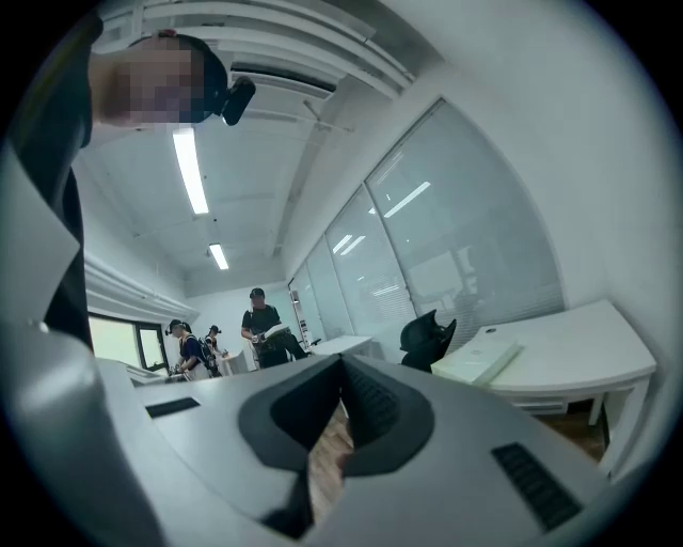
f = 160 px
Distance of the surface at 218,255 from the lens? 9.1 ft
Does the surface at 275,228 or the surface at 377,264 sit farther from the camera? the surface at 275,228
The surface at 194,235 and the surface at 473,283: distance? 14.4 ft
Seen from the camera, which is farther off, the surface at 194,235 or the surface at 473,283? the surface at 194,235
